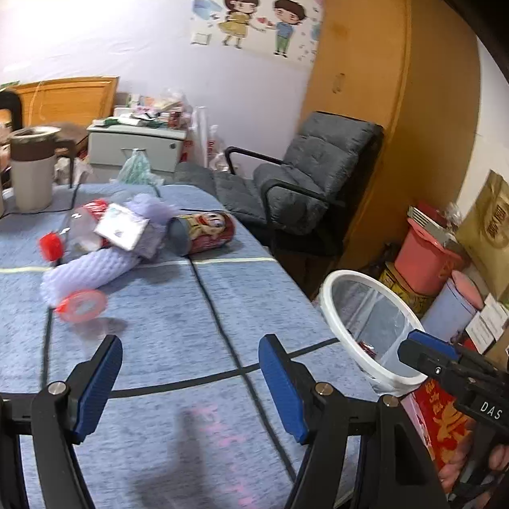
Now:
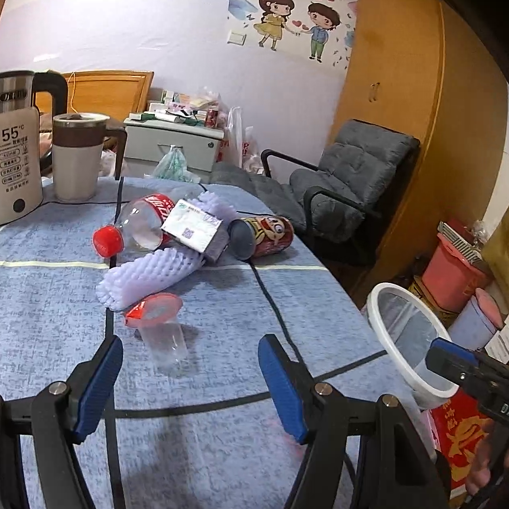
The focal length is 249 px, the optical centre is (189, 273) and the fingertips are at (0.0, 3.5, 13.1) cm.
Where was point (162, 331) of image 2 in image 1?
[95, 324]
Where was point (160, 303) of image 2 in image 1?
[87, 299]
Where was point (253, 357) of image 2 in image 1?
[178, 348]
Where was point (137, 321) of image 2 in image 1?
[68, 315]
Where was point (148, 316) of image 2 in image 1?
[78, 311]
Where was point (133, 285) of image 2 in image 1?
[66, 285]
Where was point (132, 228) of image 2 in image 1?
[77, 233]
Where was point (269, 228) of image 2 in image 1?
[206, 223]
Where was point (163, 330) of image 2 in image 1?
[96, 324]
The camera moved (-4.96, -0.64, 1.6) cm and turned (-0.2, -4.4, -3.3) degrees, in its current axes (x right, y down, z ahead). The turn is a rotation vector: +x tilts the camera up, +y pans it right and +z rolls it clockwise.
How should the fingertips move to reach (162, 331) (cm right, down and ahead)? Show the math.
In image 1: (95, 324)
Lens distortion: too large to triangulate
Depth ≈ 19.8 cm
Right of the camera ≈ -2.2 cm
Down from the camera ≈ 4.8 cm
Offset = (right, down, depth) − fingertips = (-2.2, 4.8, 19.8) − (0.0, 3.5, 13.1) = (-2.2, 1.3, 6.7) cm
Between the fingers? no
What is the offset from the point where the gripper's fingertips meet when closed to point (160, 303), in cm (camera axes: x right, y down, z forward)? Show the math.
In image 1: (87, 299)
Lens distortion: too large to triangulate
Depth ≈ 17.3 cm
Right of the camera = (x − centre x) × depth ÷ focal length = (160 − 189) × 17.3 ÷ 249 = -2.0 cm
Down from the camera = (y − centre y) × depth ÷ focal length = (303 − 273) × 17.3 ÷ 249 = 2.1 cm
Offset = (right, down, depth) − fingertips = (-2.0, 2.1, 17.3) − (0.0, 3.5, 13.1) = (-2.0, -1.4, 4.2) cm
Between the fingers? no
